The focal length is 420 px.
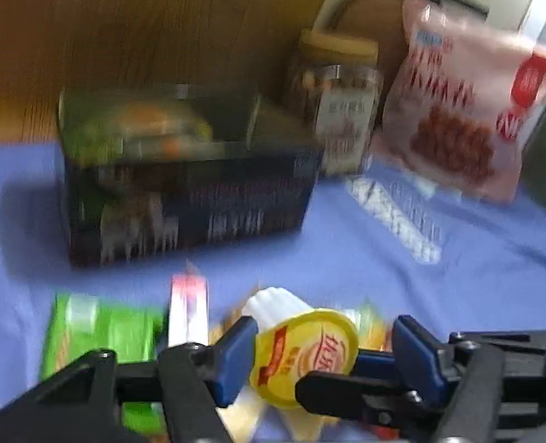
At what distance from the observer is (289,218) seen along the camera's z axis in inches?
13.90

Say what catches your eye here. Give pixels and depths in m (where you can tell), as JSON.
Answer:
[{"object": "flat green packet", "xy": [97, 331], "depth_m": 0.210}, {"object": "dark rectangular box", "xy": [186, 202], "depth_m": 0.283}, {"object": "soft blue cloth", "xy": [490, 246], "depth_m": 0.414}, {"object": "small jelly cup", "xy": [306, 361]}, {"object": "slim pink stick pack", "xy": [186, 307], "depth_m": 0.231}, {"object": "puffy pink bag", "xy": [462, 113], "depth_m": 0.461}]

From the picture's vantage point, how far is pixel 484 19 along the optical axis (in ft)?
1.783

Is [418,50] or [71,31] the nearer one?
[71,31]

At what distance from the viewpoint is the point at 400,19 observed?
473mm

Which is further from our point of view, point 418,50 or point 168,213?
point 418,50

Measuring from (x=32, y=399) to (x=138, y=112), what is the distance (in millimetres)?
325

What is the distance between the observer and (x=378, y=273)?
0.334 meters

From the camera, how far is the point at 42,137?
391 millimetres

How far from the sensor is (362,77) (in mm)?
412

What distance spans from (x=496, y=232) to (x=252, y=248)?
30.2cm

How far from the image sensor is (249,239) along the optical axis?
0.339 m

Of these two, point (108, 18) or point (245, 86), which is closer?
point (108, 18)

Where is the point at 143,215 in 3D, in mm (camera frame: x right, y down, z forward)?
(-87, -4, 269)

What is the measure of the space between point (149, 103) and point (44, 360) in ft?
0.804

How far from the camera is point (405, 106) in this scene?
0.500 m

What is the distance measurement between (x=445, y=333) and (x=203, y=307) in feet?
0.600

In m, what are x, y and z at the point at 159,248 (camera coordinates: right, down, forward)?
(-0.082, 0.019, 0.293)
